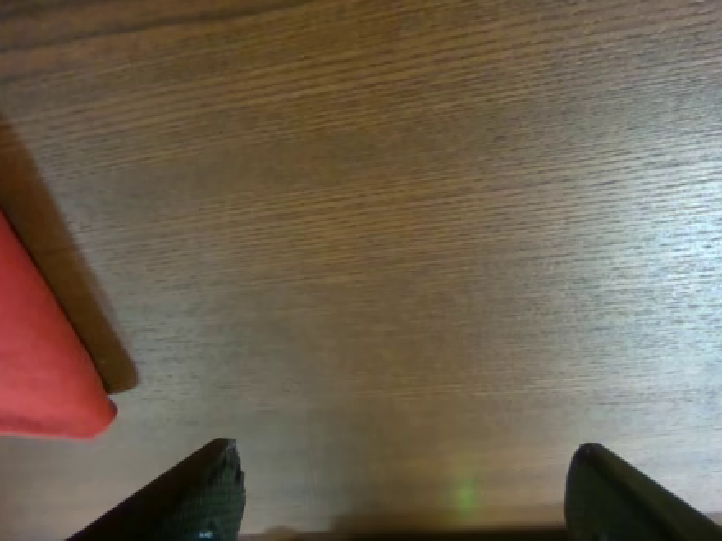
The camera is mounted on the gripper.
Question: Say the depth of the point at (694, 166). Use a full sentence.
Answer: The camera's distance to the point at (694, 166) comes out to 176 mm.

Question: Could you estimate how far the point at (466, 313) is from the camera? Use a full sentence.
Answer: Relative to the camera, the point at (466, 313) sits at a depth of 226 mm.

Question: In this image, is the point at (273, 399) over 460 mm away from the camera? (Y/N)
Answer: N

